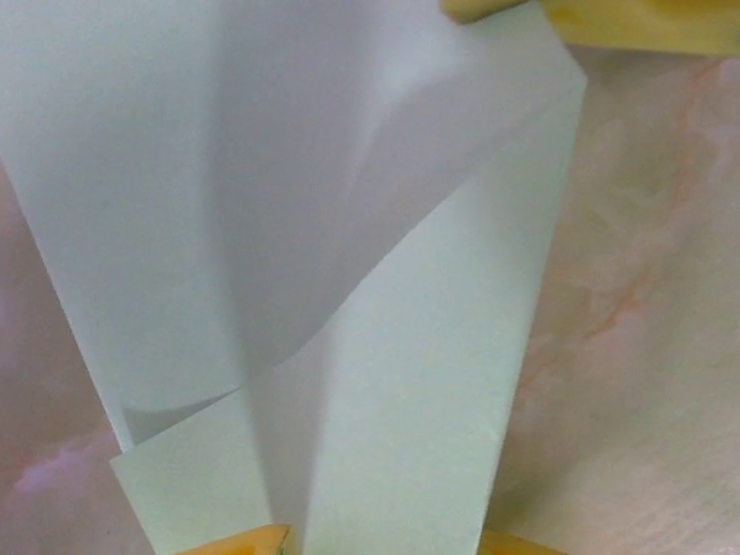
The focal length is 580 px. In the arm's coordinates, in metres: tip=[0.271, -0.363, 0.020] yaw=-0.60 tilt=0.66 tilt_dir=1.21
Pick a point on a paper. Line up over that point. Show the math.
Paper: pixel (308, 139)
Where the gripper would land: (371, 517)
Error right in the image ≈ -0.011 m
Error up in the image ≈ 0.066 m
Image right, in the arm's axes = (cos(yaw), sin(yaw)) = (cos(-0.60), sin(-0.60)) = (0.825, -0.565)
Image up, in the arm's axes = (-sin(yaw), cos(yaw)) = (0.565, 0.825)
Move = error right × image right + error up × image up = -0.011 × (0.825, -0.565) + 0.066 × (0.565, 0.825) = (0.028, 0.061) m
Goal = tip + move = (0.271, -0.363) + (0.028, 0.061) = (0.299, -0.302) m
Length of the move = √(0.028² + 0.061²) = 0.067 m
Lined up already (within 0.02 m)? 0.067 ≥ 0.02, so no
